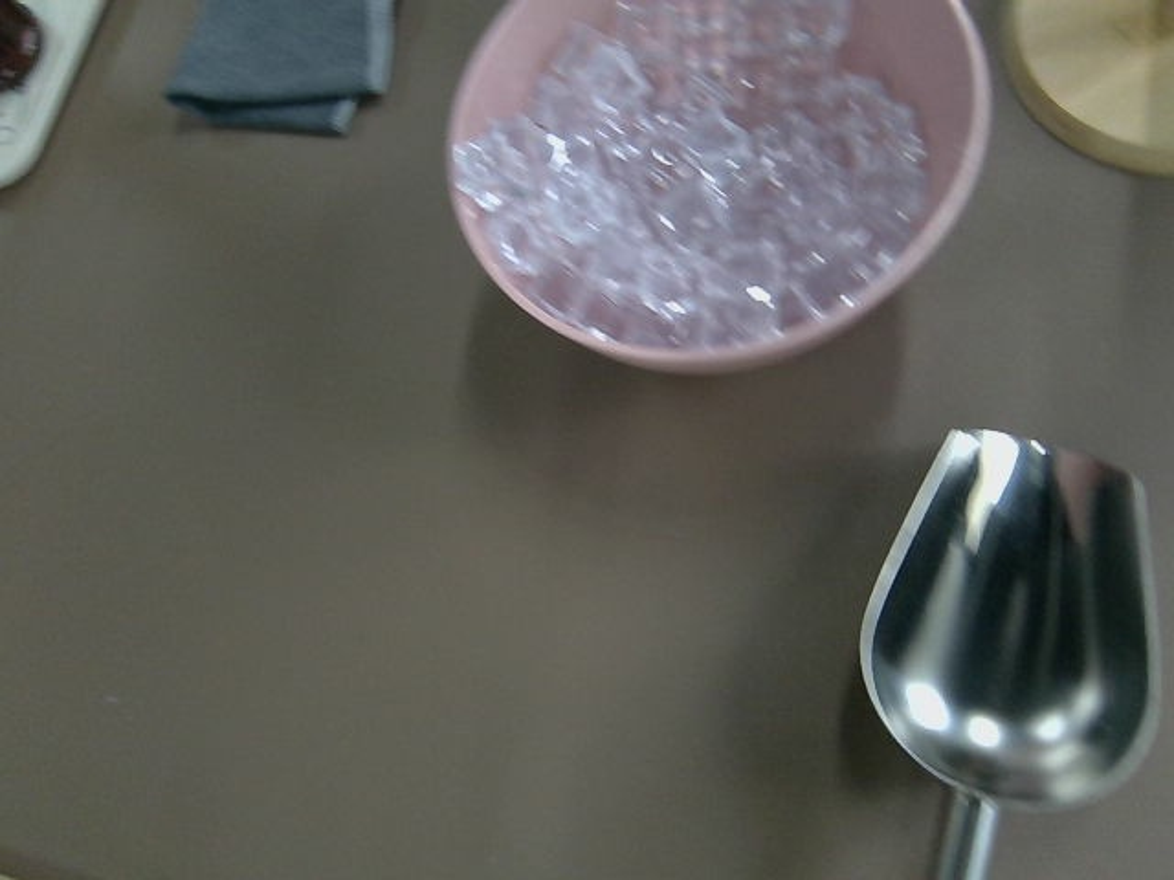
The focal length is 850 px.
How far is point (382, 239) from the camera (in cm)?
45.6
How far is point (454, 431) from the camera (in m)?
0.419
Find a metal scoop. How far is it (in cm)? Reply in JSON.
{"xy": [1009, 637], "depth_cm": 30.9}
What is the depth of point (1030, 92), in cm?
39.6
